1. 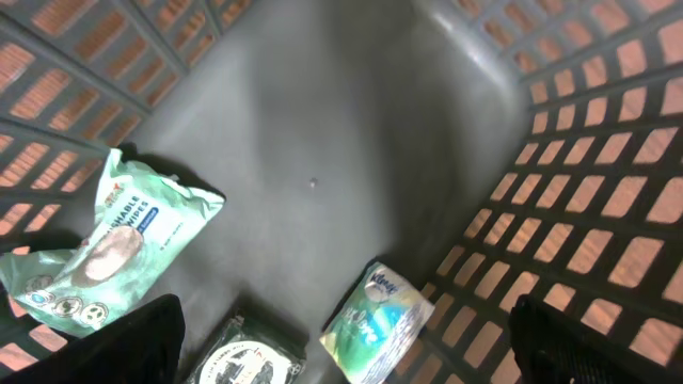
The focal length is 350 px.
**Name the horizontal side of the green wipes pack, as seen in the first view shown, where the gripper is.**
right

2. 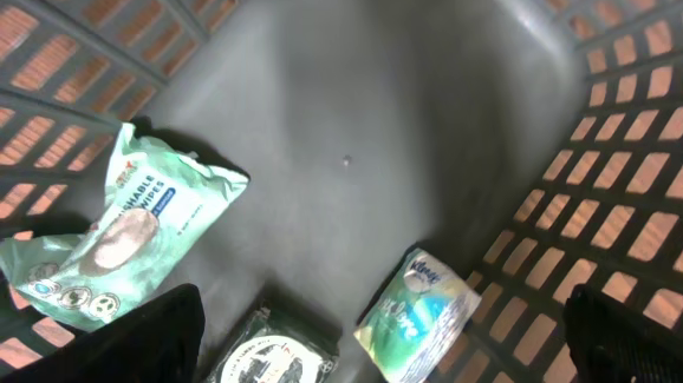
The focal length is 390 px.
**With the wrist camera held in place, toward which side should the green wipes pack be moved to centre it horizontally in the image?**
right

